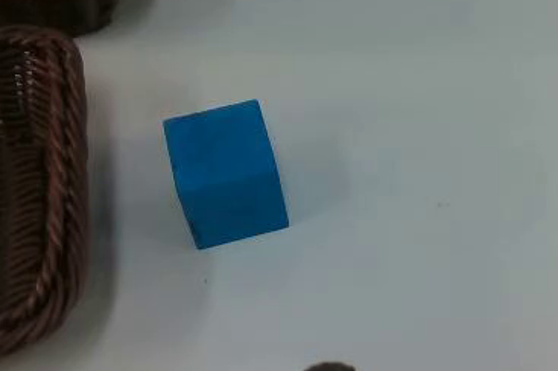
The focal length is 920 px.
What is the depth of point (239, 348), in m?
0.44
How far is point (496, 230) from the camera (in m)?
0.47
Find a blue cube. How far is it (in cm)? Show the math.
Pixel: (224, 166)
Edges: (209, 110), (241, 237)
Span in the image = sqrt((241 - 209)^2 + (237 - 110)^2) = 131 px
True span: about 6.6 cm
Depth = focal length * true span / span in the image = 920 * 6.6 / 131 = 46.4 cm
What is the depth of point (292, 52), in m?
0.57
